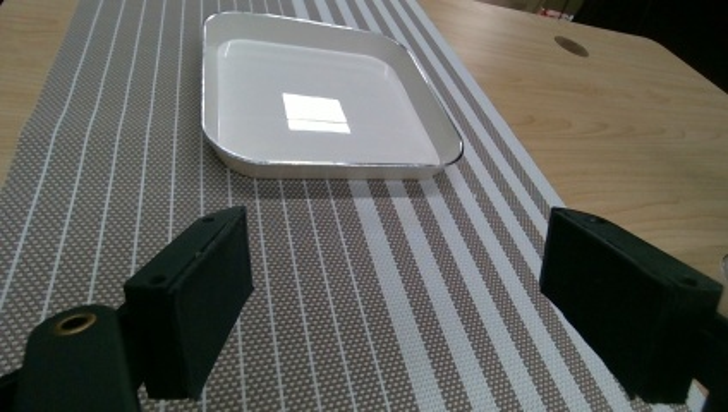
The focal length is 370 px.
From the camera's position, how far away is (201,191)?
0.179 m

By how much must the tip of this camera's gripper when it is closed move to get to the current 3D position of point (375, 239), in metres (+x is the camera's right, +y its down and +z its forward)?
(-0.004, 0.009, 0.074)

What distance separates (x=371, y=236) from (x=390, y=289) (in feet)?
0.097

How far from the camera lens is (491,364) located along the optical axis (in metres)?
0.162

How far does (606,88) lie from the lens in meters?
0.416

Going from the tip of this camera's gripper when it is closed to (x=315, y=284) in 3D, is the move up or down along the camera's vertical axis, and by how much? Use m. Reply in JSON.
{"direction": "down", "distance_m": 0.027}

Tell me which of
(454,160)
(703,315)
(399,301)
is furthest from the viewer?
(454,160)

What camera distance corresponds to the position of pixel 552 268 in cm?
9.0

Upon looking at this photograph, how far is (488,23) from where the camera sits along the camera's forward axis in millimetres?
444

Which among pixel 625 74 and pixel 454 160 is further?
pixel 625 74

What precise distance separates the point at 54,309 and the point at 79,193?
0.054m

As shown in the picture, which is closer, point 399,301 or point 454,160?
point 399,301

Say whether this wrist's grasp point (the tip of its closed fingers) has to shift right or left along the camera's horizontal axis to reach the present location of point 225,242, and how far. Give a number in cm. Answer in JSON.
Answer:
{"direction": "left", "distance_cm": 3.9}

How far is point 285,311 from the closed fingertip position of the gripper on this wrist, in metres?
0.068

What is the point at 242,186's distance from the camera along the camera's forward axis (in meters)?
0.187

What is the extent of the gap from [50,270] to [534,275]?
0.724 ft

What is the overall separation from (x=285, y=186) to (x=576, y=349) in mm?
165

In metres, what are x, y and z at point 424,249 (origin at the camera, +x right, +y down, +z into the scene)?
(0.031, 0.022, 0.192)

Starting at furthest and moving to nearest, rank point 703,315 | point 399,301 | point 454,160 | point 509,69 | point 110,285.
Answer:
point 509,69
point 454,160
point 399,301
point 110,285
point 703,315

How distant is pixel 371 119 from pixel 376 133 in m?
0.013

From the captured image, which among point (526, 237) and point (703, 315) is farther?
point (526, 237)

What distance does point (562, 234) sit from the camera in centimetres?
8.6

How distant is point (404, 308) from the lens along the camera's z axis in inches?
6.61

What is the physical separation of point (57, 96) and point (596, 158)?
370 millimetres

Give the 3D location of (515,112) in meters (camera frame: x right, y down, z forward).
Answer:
(0.130, -0.080, 0.318)

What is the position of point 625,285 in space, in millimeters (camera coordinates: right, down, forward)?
(49, 15, 70)

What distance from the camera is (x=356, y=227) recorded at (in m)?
0.189
